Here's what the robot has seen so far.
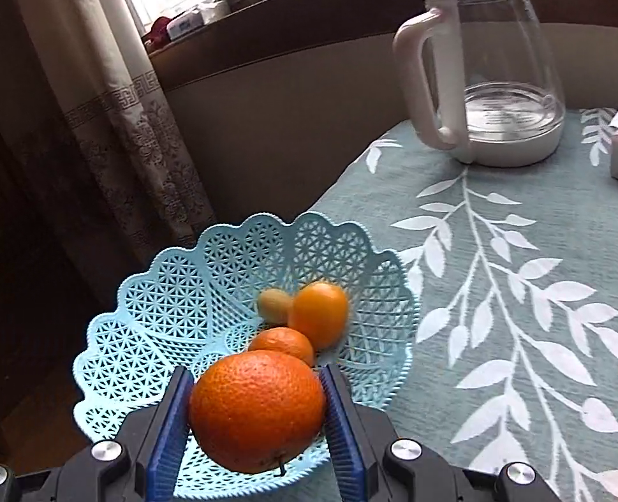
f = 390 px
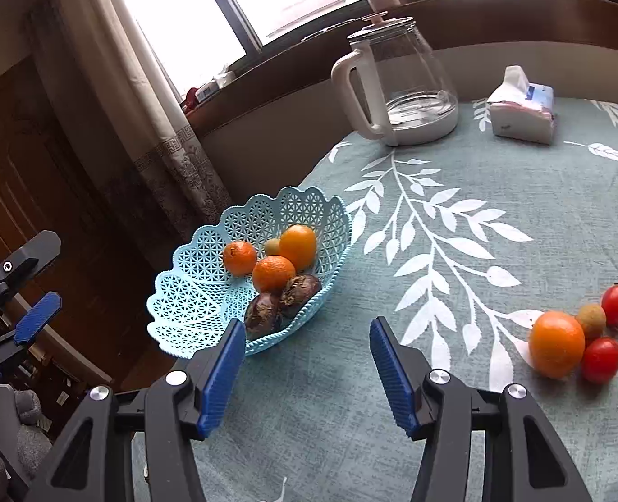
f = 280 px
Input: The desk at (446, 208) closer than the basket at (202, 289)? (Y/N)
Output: Y
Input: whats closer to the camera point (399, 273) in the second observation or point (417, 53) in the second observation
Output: point (399, 273) in the second observation
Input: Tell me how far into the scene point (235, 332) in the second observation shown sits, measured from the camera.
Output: around 106 mm
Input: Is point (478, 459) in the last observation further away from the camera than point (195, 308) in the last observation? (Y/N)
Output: N
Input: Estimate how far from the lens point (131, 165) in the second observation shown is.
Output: around 1052 mm
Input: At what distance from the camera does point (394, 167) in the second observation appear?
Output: around 345 mm
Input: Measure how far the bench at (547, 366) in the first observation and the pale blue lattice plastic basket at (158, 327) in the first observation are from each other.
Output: around 275 mm
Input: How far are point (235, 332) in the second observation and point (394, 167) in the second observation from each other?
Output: around 313 mm
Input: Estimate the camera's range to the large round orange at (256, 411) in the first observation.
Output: around 93 mm
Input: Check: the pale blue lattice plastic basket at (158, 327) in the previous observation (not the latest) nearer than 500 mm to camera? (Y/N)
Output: Y
